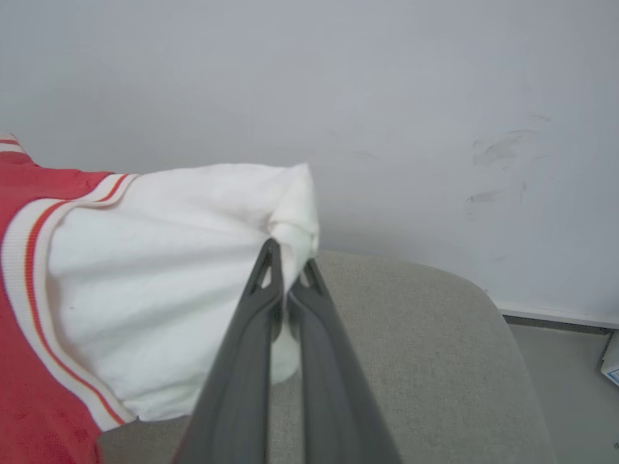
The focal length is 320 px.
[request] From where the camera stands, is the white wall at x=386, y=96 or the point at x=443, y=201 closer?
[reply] Closer: the white wall at x=386, y=96
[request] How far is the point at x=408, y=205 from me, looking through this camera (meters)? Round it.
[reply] I'd estimate 0.54 m.
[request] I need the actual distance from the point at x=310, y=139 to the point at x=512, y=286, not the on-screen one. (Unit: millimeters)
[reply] Approximately 546 mm.
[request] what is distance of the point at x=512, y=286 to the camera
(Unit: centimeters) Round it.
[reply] I'd say 69 cm.
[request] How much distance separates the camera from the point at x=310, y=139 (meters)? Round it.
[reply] 0.46 m.
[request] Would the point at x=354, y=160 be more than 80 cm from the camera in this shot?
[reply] no
